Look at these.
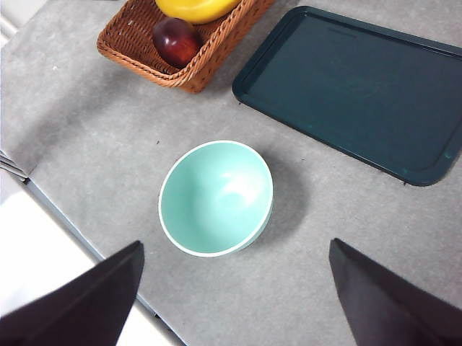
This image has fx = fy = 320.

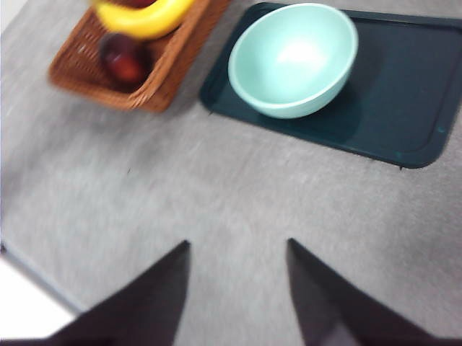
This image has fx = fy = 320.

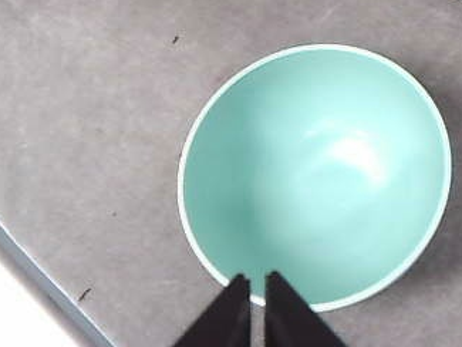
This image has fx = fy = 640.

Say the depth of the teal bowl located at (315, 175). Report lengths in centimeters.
32.9 cm

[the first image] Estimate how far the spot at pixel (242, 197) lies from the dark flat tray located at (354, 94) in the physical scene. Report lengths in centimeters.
17.5 cm

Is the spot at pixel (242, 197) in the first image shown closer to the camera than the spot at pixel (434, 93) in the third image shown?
no

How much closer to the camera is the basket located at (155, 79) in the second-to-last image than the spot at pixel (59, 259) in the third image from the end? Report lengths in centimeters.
5.6 cm

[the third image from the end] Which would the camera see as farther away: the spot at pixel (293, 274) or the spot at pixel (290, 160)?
the spot at pixel (290, 160)

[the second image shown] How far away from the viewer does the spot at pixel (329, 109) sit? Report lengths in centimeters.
33.8 cm

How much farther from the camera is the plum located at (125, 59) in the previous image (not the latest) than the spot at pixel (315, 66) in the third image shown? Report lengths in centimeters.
9.8 cm

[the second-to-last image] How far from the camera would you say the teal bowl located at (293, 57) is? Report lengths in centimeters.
36.7 cm

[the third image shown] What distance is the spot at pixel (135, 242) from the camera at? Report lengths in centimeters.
35.8 cm

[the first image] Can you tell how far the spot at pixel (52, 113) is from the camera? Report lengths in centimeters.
53.7 cm

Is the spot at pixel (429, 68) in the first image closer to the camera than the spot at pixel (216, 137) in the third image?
no

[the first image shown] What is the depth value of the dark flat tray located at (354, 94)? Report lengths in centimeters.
37.5 cm

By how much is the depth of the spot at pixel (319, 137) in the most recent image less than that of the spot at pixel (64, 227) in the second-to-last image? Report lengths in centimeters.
7.8 cm

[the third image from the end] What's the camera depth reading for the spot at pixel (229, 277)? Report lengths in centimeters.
34.0 cm

